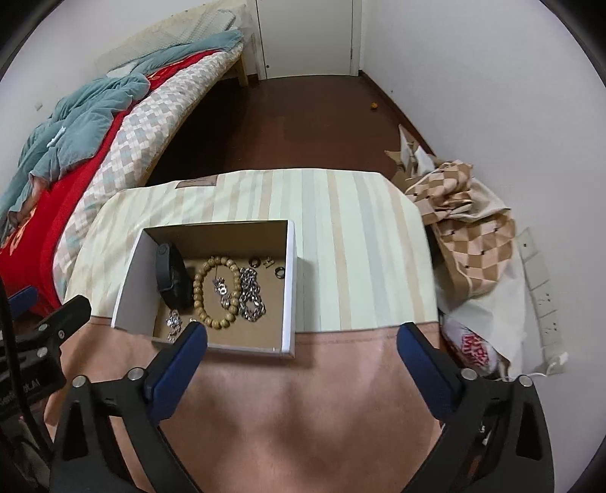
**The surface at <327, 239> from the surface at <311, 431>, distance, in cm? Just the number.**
22.0

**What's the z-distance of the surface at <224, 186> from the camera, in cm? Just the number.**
33.9

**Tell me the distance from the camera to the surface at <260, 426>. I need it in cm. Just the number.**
18.9

